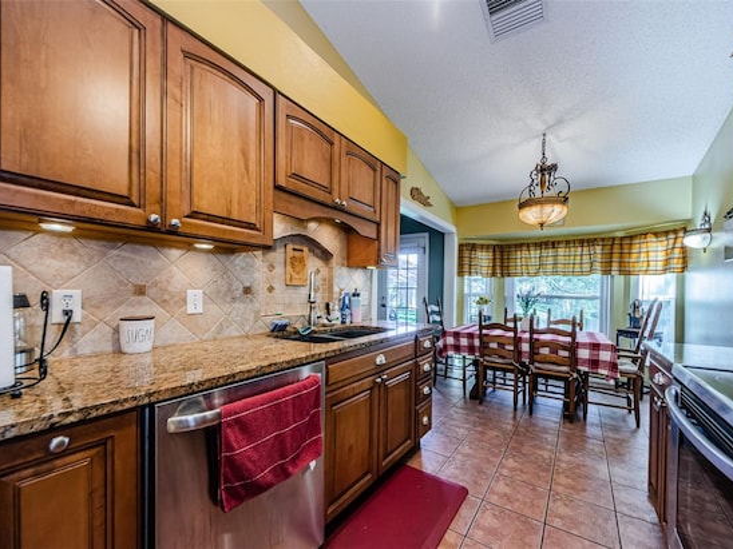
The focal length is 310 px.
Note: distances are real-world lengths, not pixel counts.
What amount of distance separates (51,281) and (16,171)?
1.49 ft

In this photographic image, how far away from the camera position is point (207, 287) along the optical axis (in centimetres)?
163

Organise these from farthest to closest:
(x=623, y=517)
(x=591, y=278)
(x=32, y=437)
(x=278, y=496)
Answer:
(x=591, y=278), (x=623, y=517), (x=278, y=496), (x=32, y=437)

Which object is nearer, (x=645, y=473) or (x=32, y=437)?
(x=32, y=437)

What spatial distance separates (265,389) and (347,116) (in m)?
1.74

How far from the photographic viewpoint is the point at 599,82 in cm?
220

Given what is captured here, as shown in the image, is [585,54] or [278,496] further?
[585,54]

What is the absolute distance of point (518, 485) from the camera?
73.2 inches

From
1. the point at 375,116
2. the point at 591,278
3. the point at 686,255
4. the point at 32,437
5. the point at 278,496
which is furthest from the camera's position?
the point at 591,278

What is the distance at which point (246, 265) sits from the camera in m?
1.81

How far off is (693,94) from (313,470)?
354cm

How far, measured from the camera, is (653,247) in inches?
140

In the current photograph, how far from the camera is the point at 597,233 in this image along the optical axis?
158 inches

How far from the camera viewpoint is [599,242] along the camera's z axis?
398 cm

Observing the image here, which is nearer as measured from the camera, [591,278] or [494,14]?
[494,14]

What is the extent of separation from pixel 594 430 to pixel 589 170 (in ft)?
8.71

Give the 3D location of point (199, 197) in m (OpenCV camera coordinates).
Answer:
(-0.67, -0.31, 1.29)

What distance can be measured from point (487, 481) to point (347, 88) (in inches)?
106

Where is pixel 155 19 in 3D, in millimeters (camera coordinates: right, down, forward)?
(-754, -921, 1162)

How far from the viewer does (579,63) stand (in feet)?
6.83

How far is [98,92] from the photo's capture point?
1.04 metres

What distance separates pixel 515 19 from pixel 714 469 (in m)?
2.40

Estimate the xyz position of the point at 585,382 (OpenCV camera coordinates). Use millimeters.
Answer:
(2061, 1017, 2802)
